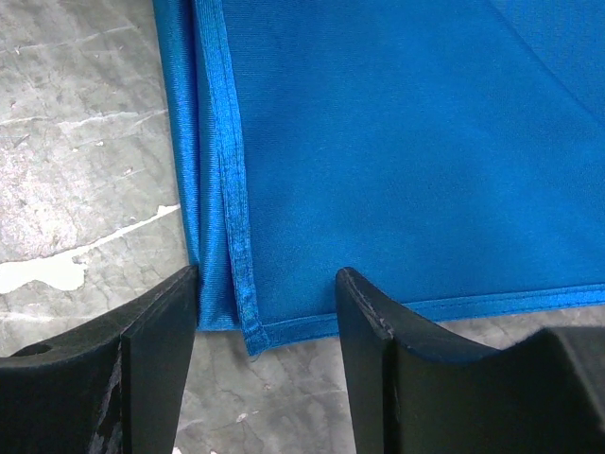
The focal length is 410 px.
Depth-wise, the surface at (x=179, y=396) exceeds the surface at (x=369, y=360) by 1.0 in.
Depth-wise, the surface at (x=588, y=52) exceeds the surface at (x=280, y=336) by 1.3 in.
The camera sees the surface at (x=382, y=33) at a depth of 6.3 in.
